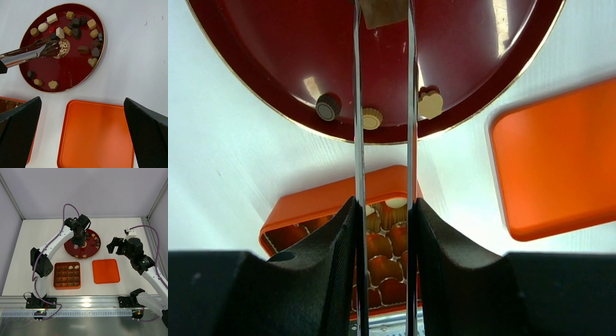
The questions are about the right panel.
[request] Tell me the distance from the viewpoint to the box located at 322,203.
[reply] about 29.7 centimetres
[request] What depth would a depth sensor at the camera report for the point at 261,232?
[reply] about 29.4 centimetres
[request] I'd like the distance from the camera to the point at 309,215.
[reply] about 28.6 centimetres
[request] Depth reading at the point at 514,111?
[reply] about 27.9 centimetres
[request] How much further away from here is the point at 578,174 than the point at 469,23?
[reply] about 8.0 centimetres
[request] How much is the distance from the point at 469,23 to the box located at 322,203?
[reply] about 22.5 centimetres
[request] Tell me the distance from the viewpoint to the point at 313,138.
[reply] about 30.2 centimetres
